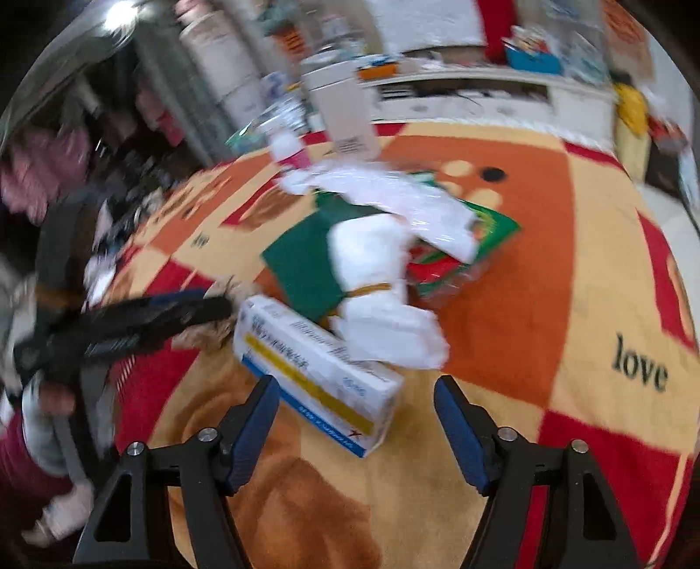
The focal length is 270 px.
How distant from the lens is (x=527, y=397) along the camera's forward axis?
0.380 feet

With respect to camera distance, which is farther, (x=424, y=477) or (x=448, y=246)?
(x=448, y=246)

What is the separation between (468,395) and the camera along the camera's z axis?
0.13 meters

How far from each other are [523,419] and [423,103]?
1.81m

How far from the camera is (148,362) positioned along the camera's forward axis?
0.789 feet

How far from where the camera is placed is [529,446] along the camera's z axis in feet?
0.20

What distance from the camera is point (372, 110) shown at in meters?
1.46

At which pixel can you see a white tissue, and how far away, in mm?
(376, 280), 130 mm

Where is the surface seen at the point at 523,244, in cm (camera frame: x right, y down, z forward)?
(13.0, -5.0, 17.0)

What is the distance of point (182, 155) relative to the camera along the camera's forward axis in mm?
2227

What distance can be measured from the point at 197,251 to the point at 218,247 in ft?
0.19

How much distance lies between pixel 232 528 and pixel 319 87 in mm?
381

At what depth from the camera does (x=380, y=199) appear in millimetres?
152

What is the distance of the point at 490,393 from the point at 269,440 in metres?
0.13

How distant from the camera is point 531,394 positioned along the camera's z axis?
0.12m

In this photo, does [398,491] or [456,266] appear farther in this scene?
[456,266]

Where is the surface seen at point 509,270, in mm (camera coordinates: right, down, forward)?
(108, -28, 162)

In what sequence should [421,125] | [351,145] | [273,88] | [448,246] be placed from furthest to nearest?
[273,88] > [421,125] > [351,145] > [448,246]
